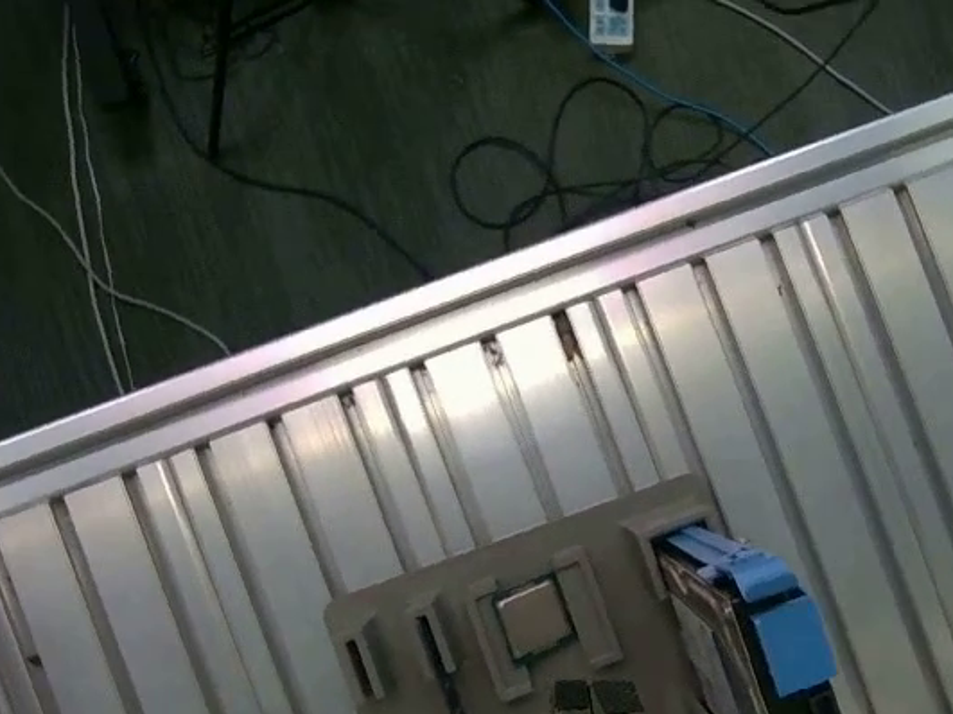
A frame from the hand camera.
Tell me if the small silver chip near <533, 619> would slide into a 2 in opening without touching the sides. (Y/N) Y
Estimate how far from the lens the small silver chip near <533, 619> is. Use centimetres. 35.7 cm
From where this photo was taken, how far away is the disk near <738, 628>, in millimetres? 222 mm
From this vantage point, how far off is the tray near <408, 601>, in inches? 14.3 in
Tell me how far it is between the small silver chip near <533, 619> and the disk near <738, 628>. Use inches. 6.0 in
